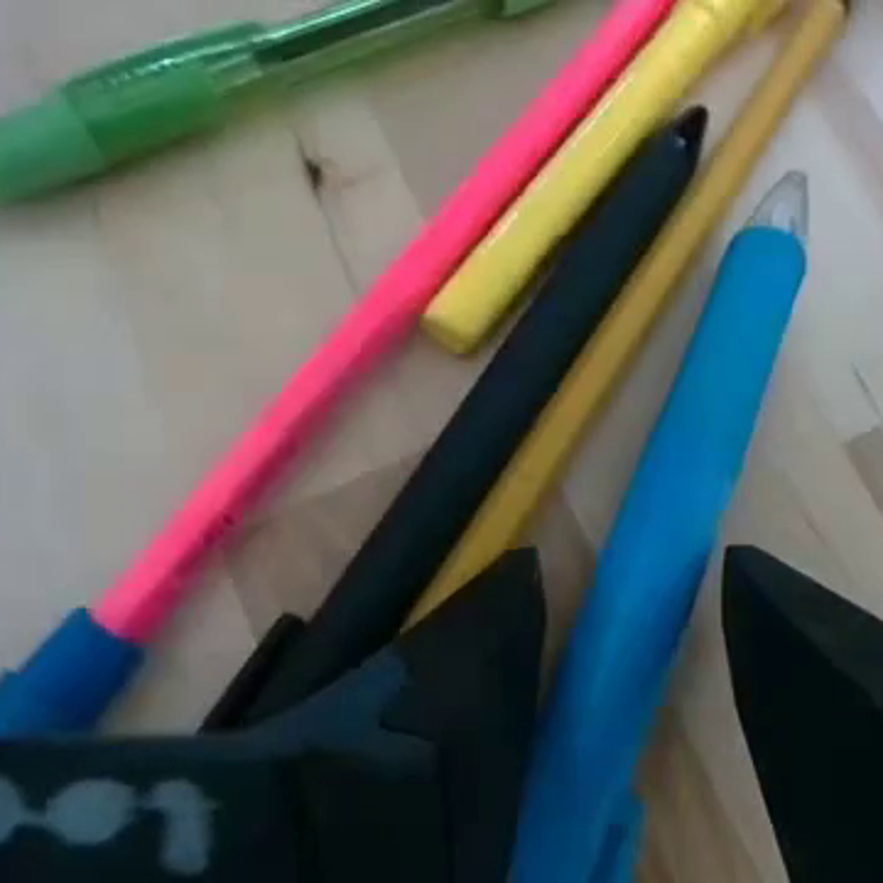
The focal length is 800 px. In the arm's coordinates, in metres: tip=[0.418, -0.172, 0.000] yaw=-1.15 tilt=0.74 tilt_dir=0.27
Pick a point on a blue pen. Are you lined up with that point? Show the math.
Blue pen: at (692, 467)
Going straight down, the gripper lands at: (635, 588)
Gap right in the picture ≈ 0.007 m
Gap up in the picture ≈ 0.015 m
Picture right, in the arm's axes = (cos(yaw), sin(yaw)) = (cos(-1.15), sin(-1.15)) = (0.408, -0.913)
Picture up, in the arm's axes = (-sin(yaw), cos(yaw)) = (0.913, 0.408)
Move = gap right × picture right + gap up × picture up = 0.007 × (0.408, -0.913) + 0.015 × (0.913, 0.408) = (0.017, 0.000) m
Target = tip + move = (0.418, -0.172) + (0.017, 0.000) = (0.435, -0.172) m
Length of the move = √(0.017² + 0.000²) = 0.017 m
Lined up (within 0.02 m)? 0.017 < 0.02, so yes
